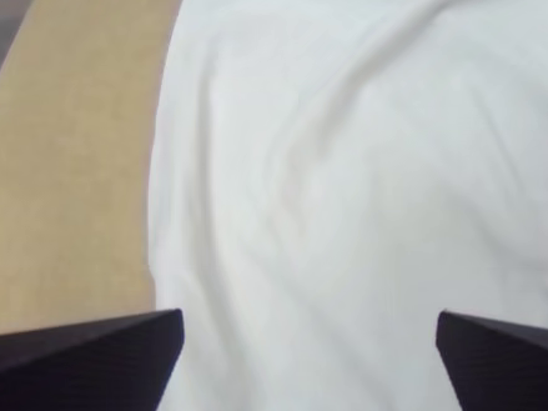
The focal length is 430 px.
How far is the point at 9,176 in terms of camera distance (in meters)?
0.308

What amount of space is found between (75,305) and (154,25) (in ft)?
0.752

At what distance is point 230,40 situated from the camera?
12.37 inches

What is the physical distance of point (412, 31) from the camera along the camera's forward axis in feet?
0.978

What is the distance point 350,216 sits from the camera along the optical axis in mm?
262

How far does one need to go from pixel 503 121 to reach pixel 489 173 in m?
0.043

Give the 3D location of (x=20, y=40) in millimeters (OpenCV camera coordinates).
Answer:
(-258, -165, 357)

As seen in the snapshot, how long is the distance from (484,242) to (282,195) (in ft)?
0.433

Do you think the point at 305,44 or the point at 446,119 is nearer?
the point at 446,119

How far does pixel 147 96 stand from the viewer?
0.309 m

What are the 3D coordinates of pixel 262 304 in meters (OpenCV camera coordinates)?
(-0.007, 0.059, 0.253)

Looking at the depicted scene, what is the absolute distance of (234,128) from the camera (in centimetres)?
29.1

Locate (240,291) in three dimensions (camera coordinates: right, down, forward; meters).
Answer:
(-0.021, 0.052, 0.257)

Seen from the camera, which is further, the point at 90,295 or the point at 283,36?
the point at 283,36

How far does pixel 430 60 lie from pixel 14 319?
0.363 meters

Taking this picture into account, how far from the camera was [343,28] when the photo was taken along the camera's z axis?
305 millimetres

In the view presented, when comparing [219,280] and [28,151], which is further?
[28,151]

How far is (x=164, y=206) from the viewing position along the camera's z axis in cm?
28.0

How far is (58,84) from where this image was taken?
0.328 meters

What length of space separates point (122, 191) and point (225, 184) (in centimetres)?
7.5

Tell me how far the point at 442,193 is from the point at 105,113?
251 millimetres
